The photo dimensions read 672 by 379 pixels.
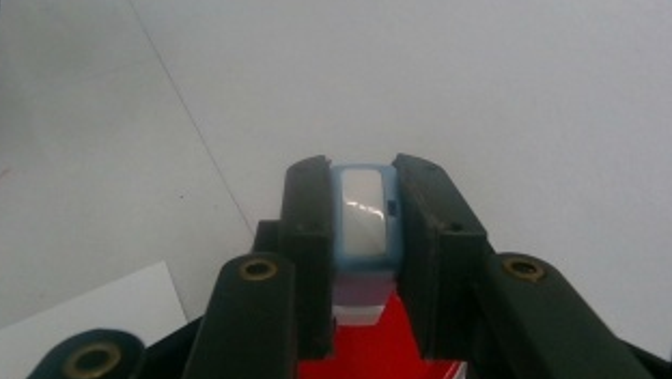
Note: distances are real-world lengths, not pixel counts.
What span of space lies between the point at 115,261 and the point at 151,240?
15 millimetres

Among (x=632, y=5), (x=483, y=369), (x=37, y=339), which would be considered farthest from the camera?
(x=632, y=5)

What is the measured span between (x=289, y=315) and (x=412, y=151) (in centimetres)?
15.6

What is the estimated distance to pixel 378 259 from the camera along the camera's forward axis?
88 mm

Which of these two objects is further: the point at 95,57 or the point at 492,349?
the point at 95,57

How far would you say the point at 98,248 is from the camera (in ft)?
0.57

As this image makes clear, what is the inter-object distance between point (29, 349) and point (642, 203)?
24.3 centimetres

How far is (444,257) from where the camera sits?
7.5cm

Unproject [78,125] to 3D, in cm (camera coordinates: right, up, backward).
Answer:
(-11.4, 2.8, -20.2)

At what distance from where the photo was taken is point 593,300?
0.586 ft

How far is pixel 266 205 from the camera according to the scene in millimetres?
189

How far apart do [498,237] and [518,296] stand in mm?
129

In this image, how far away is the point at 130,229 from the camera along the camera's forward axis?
0.18 m

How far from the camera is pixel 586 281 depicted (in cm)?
18.3

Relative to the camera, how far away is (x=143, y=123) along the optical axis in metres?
0.20

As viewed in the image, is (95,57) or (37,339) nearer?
(37,339)

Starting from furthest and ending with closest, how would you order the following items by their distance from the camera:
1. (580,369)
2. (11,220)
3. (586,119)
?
(586,119) → (11,220) → (580,369)

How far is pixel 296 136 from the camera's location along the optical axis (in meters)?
0.21

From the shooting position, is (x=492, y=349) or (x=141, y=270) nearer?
(x=492, y=349)

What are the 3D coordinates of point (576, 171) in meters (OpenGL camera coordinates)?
(0.106, 0.008, -0.210)

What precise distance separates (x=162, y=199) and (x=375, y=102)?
0.11 metres

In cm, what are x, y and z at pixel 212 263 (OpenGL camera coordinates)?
(-4.6, -2.8, -17.4)

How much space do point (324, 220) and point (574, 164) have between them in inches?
6.77
